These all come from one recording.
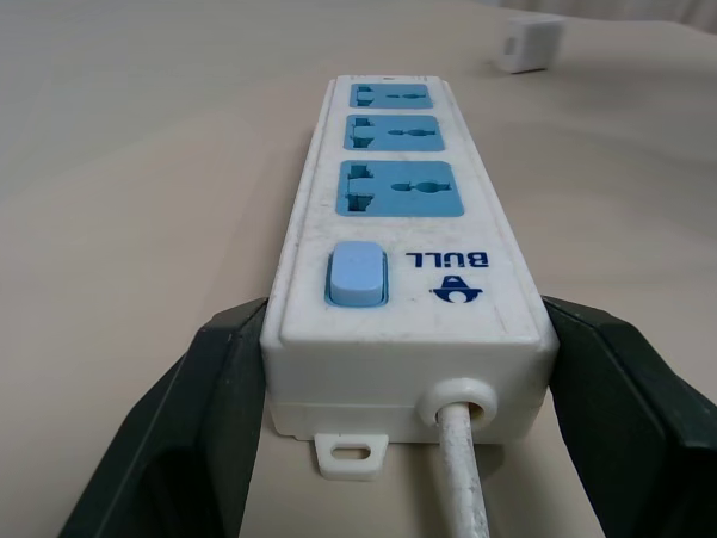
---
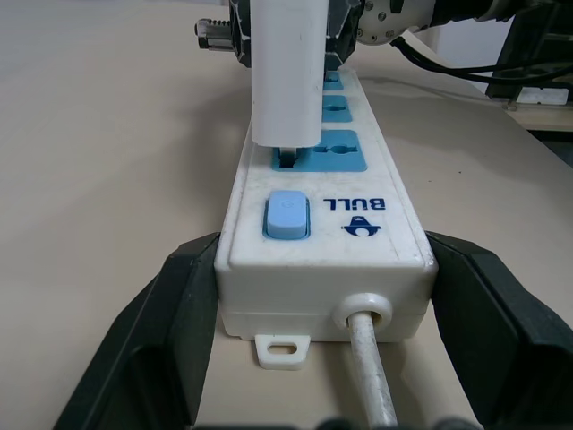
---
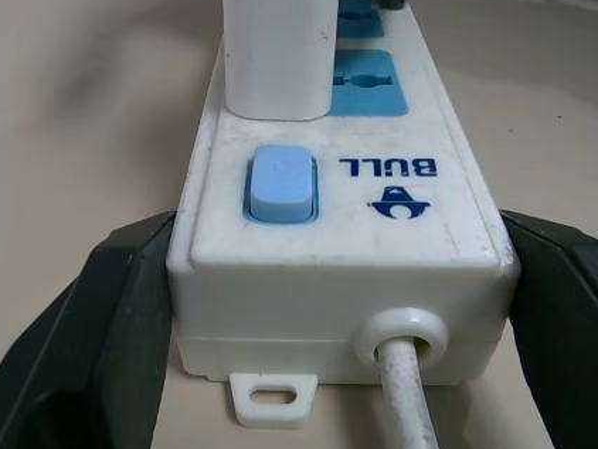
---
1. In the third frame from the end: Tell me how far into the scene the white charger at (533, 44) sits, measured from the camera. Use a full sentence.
The white charger at (533, 44) lies at roughly 35.4 cm from the camera.
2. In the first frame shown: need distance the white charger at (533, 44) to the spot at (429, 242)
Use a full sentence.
The segment joining the white charger at (533, 44) and the spot at (429, 242) has a length of 31.4 cm.
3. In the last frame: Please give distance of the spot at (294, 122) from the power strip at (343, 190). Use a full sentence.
The real-world distance between the spot at (294, 122) and the power strip at (343, 190) is approximately 2.3 cm.
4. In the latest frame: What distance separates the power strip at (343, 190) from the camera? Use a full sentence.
The distance between the camera and the power strip at (343, 190) comes out to 10.1 cm.
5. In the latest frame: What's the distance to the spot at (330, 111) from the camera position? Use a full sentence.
The camera sees the spot at (330, 111) at a depth of 11.9 cm.
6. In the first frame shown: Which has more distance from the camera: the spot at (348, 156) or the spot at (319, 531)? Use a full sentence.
Given the spot at (319, 531) and the spot at (348, 156), the farther one from the lens is the spot at (348, 156).
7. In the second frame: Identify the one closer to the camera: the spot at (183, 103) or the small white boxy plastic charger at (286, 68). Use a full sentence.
Of the spot at (183, 103) and the small white boxy plastic charger at (286, 68), the camera is closer to the small white boxy plastic charger at (286, 68).
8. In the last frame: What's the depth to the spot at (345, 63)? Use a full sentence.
The z-distance from the camera to the spot at (345, 63) is 13.5 cm.
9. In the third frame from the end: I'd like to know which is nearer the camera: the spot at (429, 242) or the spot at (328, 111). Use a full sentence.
Comparing the spot at (429, 242) with the spot at (328, 111), the nearer to the camera is the spot at (429, 242).
